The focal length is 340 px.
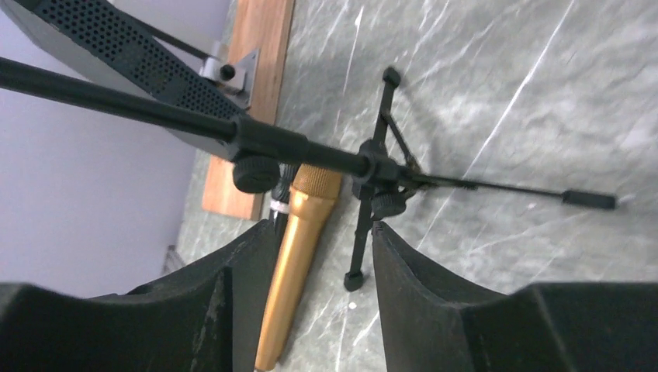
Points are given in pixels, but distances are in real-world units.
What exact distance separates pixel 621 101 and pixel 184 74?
1.070 ft

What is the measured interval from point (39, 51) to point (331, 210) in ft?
2.148

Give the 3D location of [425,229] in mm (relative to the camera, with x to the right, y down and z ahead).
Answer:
(68, 34, 254)

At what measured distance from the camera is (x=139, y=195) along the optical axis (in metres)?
0.739

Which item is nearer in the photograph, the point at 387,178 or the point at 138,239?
the point at 387,178

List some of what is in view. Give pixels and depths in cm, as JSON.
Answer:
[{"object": "tripod pole", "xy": [233, 130], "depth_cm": 15.7}, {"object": "gold microphone", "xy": [299, 256], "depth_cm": 33.1}]

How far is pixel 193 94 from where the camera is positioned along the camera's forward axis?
32.1cm

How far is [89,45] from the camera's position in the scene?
26.6cm

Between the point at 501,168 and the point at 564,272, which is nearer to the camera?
the point at 564,272

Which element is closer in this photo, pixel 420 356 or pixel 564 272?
pixel 420 356

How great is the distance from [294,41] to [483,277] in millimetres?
399

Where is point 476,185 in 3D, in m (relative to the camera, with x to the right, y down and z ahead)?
(0.095, 0.001, 0.226)

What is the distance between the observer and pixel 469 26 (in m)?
0.253

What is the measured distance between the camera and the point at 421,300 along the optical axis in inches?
2.51

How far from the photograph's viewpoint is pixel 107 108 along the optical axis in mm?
134

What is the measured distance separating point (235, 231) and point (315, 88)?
10.09 inches

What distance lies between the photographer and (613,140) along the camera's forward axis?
0.568ft

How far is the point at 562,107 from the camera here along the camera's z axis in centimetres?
19.5
